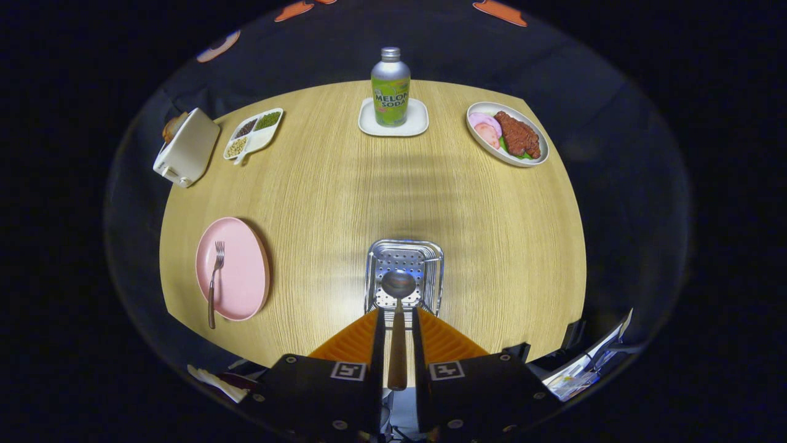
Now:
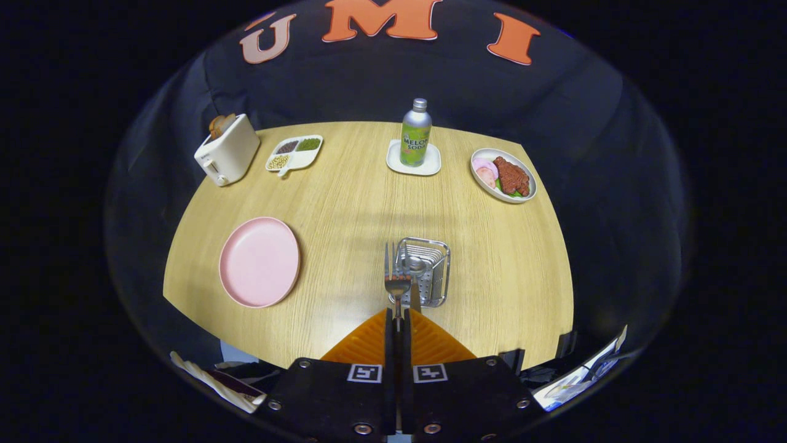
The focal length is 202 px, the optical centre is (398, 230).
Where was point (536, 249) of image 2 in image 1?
[549, 226]
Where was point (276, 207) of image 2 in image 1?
[238, 199]
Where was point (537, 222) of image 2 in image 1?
[548, 191]
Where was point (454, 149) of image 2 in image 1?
[444, 103]
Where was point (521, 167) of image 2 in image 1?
[528, 124]
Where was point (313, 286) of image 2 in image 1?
[289, 292]
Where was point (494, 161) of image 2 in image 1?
[495, 116]
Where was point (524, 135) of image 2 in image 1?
[526, 91]
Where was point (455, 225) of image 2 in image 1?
[451, 198]
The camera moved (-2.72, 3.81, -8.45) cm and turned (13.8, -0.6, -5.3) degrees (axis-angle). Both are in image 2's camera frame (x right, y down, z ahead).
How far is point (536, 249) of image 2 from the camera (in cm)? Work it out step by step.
Match in image 1: (549, 226)
Lens distortion: too large to triangulate
Depth by eye ≈ 36.6 cm
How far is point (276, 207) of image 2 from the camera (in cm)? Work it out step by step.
Match in image 1: (238, 199)
Lens distortion: too large to triangulate
Depth by eye ≈ 40.2 cm
